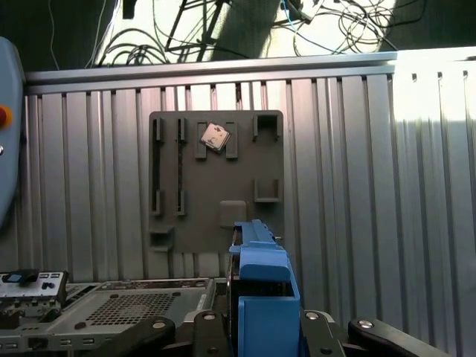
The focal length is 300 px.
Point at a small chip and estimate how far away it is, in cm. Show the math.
Location: (216, 137)
Edge pixels: (210, 147), (220, 126)
Span in the image = √((220 - 210)² + (147 - 126)²) = 23 px
Real span ≈ 3.5 cm
Distance from the camera = focal length · real span / span in the image = 300 · 3.5 / 23 = 45.7 cm
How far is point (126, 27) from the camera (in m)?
1.329
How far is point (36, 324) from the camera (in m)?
0.306
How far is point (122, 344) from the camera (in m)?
0.090
